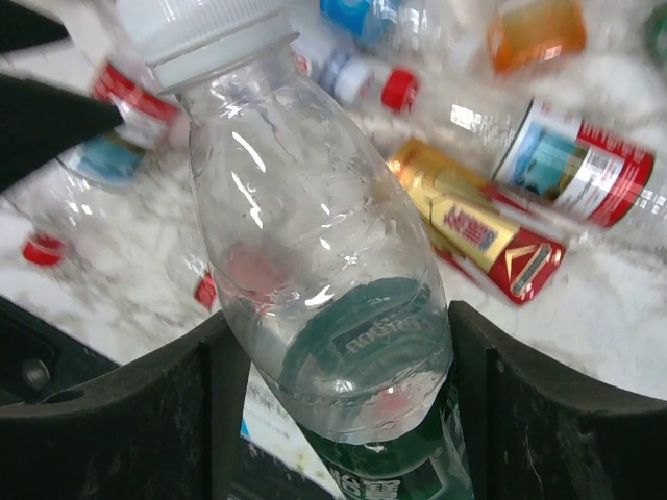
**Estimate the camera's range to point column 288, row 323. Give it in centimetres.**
about 11.2 centimetres

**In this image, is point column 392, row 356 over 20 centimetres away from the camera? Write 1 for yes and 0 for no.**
0

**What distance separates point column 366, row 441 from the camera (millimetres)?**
about 118 millimetres

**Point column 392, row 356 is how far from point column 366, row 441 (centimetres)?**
about 2.5 centimetres

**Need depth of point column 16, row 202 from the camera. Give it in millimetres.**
about 471 millimetres

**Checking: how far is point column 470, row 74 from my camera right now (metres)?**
about 0.355 metres

